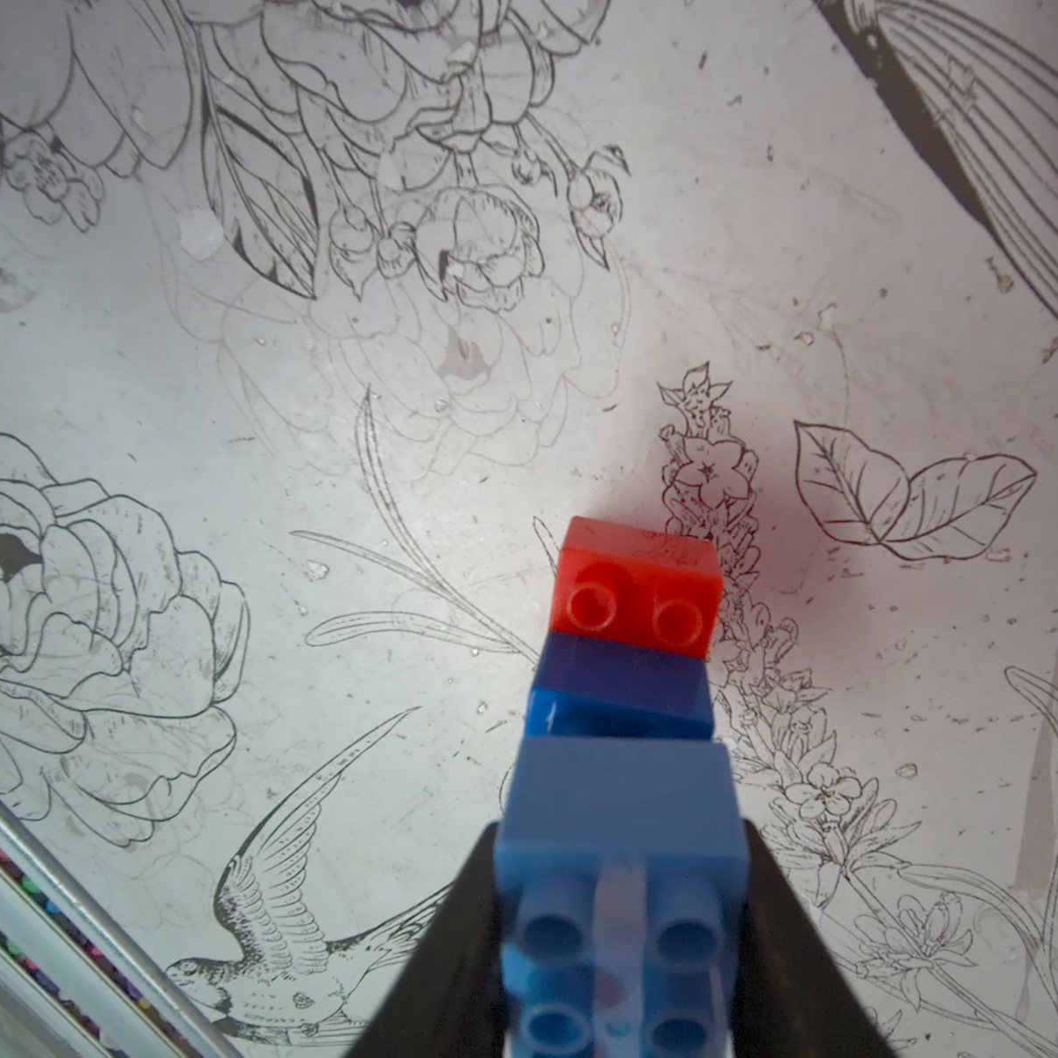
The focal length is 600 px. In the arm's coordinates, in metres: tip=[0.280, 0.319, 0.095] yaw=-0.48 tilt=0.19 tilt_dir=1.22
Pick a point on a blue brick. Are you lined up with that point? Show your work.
Blue brick: pixel (606, 689)
Spot straight below the gripper: (622, 858)
Gap right in the picture: about -0.003 m
Gap up in the picture: about 0.021 m
Picture right, in the arm's axes = (cos(yaw), sin(yaw)) = (cos(-0.48), sin(-0.48)) = (0.887, -0.462)
Picture up, in the arm's axes = (-sin(yaw), cos(yaw)) = (0.462, 0.887)
Move = gap right * picture right + gap up * picture up = -0.003 * (0.887, -0.462) + 0.021 * (0.462, 0.887) = (0.007, 0.020) m
New position = tip + move = (0.280, 0.319) + (0.007, 0.020) = (0.287, 0.339) m
Distance to move = sqrt(0.007^2 + 0.020^2) = 0.021 m
Lined up (within 0.02 m)? 0.021 >= 0.02, so no
